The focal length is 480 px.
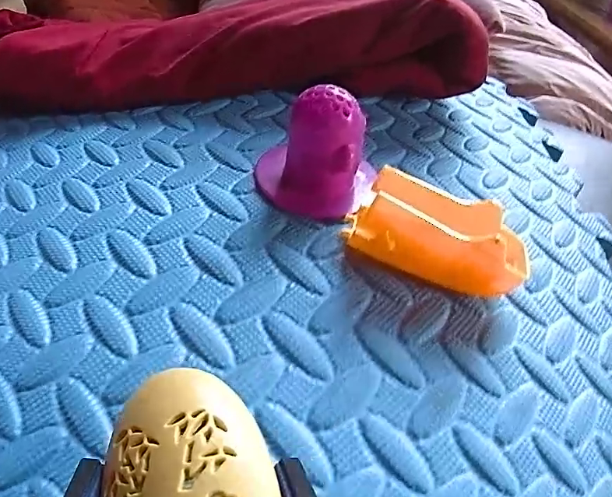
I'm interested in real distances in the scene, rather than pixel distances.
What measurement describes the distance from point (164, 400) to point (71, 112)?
0.216 metres

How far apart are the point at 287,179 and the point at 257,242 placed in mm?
37

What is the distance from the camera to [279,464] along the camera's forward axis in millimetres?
106

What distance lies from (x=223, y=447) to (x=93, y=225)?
0.408 feet

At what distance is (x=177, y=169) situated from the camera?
0.701 feet

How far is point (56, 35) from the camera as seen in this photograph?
24.4 centimetres

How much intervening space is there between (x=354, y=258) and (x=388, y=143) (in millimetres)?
94

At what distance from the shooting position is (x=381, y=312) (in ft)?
0.553

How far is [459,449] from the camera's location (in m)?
0.134

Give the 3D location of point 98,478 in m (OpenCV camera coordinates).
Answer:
(-0.047, 0.053, 0.093)

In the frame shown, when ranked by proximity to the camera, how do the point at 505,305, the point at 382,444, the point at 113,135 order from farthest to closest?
the point at 113,135, the point at 505,305, the point at 382,444

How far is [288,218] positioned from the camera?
19.7 cm

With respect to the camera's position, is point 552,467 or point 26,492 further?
point 552,467

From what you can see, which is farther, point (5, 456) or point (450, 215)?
point (450, 215)

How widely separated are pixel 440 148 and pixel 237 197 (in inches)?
4.91

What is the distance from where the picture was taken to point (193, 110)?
256 millimetres

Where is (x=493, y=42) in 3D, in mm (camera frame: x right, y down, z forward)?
(216, -232, 469)

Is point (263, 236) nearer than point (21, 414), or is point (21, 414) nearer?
point (21, 414)

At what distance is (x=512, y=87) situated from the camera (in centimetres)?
43.9

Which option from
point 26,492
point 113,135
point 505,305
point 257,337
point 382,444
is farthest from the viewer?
point 113,135

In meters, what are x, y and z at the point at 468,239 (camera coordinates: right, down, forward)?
(0.058, -0.005, 0.164)

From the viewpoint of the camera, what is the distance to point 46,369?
13.3 cm

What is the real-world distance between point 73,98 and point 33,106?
3.3 centimetres
